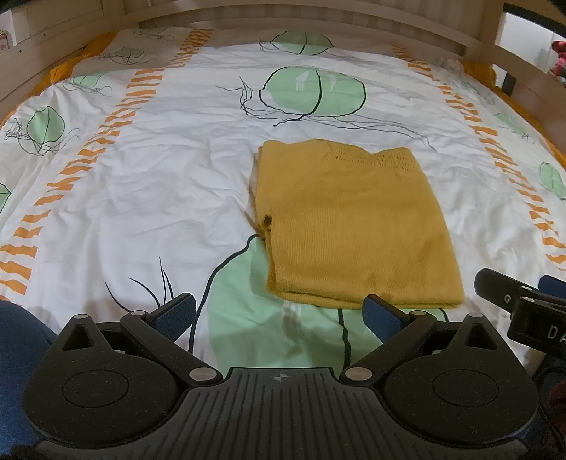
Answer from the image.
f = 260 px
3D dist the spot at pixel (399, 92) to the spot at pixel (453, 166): 11.4 inches.
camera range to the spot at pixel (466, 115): 19.1 inches.
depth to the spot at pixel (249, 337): 7.9 inches.
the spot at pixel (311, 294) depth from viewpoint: 8.3 inches.
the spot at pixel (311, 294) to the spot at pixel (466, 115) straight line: 24.8 inches.
